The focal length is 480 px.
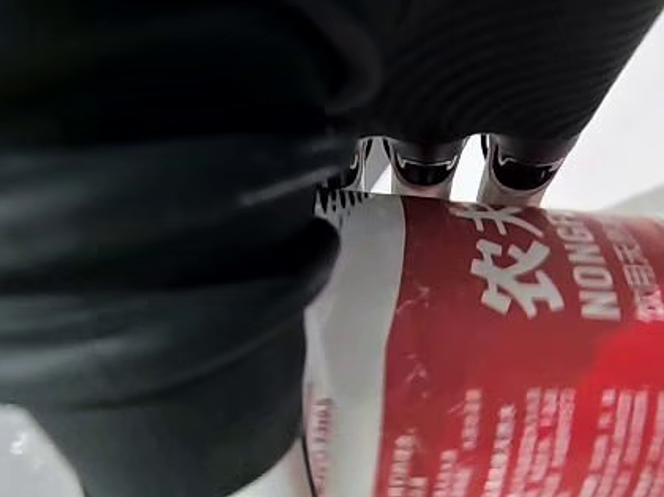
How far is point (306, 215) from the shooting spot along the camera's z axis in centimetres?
6.4

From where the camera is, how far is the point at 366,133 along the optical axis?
0.086 meters

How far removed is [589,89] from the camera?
0.074 metres

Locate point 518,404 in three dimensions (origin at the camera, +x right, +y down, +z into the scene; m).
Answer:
(0.036, 0.030, 0.086)

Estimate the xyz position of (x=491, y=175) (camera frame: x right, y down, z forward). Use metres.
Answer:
(0.037, -0.017, 0.110)

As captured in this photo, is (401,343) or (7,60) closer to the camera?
(7,60)

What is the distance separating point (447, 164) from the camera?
0.341 feet

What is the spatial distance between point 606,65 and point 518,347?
50 mm

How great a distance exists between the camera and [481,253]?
9.4 centimetres

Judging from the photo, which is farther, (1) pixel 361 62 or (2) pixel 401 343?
(2) pixel 401 343

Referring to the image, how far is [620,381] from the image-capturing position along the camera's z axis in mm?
87

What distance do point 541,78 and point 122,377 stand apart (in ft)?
0.228

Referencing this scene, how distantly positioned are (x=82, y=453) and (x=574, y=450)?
0.286 ft

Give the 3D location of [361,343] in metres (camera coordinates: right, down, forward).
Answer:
(0.006, 0.018, 0.088)

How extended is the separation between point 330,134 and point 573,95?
0.134ft

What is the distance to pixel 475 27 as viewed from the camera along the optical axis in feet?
0.195

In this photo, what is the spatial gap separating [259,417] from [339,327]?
0.083ft

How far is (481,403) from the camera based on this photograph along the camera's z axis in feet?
0.281

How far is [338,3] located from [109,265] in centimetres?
3.6

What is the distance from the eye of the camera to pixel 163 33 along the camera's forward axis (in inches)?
1.77

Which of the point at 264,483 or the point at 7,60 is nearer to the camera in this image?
the point at 7,60
